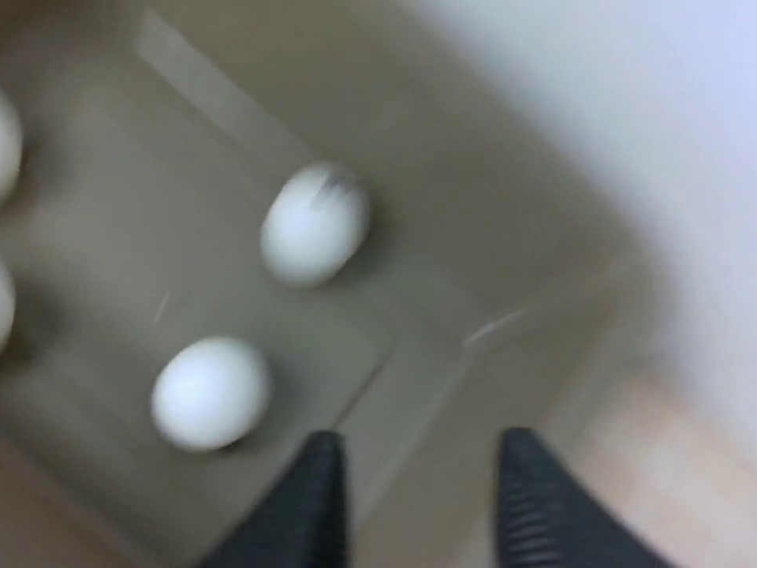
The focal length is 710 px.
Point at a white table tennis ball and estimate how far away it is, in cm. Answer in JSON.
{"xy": [213, 385], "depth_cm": 26.6}
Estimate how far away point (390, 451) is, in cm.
32.0
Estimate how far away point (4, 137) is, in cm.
27.3
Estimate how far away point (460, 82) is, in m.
0.266
